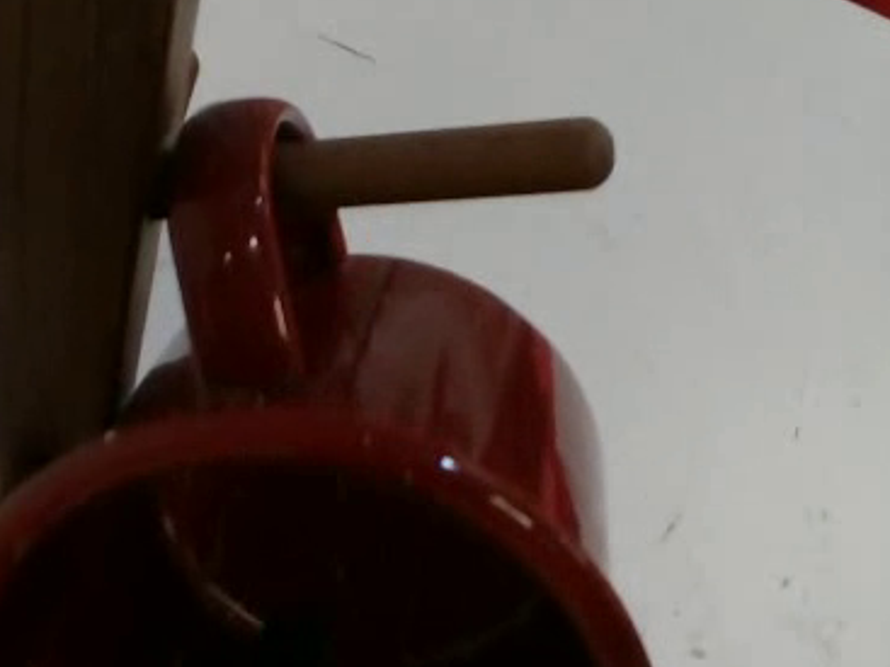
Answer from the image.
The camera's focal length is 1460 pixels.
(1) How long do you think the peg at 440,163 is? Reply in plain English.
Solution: Physically, the peg at 440,163 is about 4.3 centimeters in length.
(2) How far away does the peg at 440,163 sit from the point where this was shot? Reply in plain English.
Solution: Measured from the camera, the peg at 440,163 is 18.5 centimeters away.
